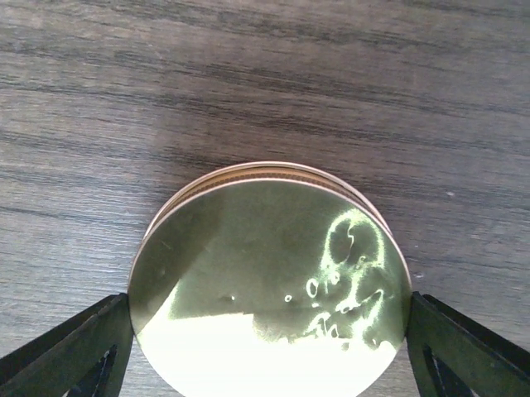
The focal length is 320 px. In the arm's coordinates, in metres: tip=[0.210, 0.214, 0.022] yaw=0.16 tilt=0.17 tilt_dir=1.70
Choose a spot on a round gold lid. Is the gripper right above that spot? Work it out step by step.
Round gold lid: at (269, 283)
Where the gripper would land: (268, 314)
Offset right in the image ≈ 0.000 m
Offset up in the image ≈ 0.012 m
Image right, in the arm's axes = (cos(yaw), sin(yaw)) = (cos(0.16), sin(0.16)) = (0.987, 0.159)
Image up, in the arm's axes = (-sin(yaw), cos(yaw)) = (-0.159, 0.987)
Move = offset right × image right + offset up × image up = 0.000 × (0.987, 0.159) + 0.012 × (-0.159, 0.987) = (-0.002, 0.012) m
New position = tip + move = (0.210, 0.214) + (-0.002, 0.012) = (0.208, 0.226) m
Distance to move = √((-0.002)² + 0.012²) = 0.012 m
Lined up (within 0.02 m)? 0.012 < 0.02, so yes
